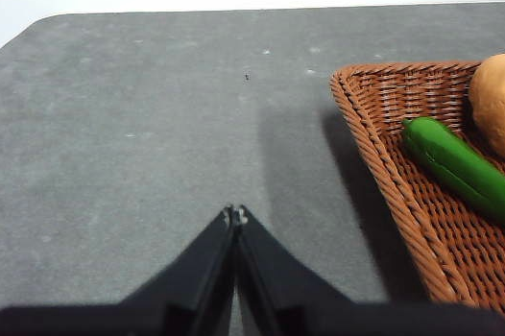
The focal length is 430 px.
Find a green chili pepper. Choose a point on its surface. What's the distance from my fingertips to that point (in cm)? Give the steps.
Where the fingertips would meet: pixel (238, 236), depth ~ 12.3 cm
Green chili pepper: pixel (431, 143), depth ~ 31.9 cm
Forward = object depth - fingertip depth = 31.9 - 12.3 = 19.6 cm
Right of the fingertips ~ 14.2 cm
Down from the fingertips ~ -2.1 cm
Distance = sqrt(forward**2 + right**2 + down**2) = sqrt(19.6**2 + 14.2**2 + (-2.1)**2) = 24.3 cm
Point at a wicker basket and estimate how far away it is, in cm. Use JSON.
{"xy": [471, 263], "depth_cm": 25.8}
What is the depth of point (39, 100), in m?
0.47
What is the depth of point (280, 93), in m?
0.48
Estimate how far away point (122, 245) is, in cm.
29.1
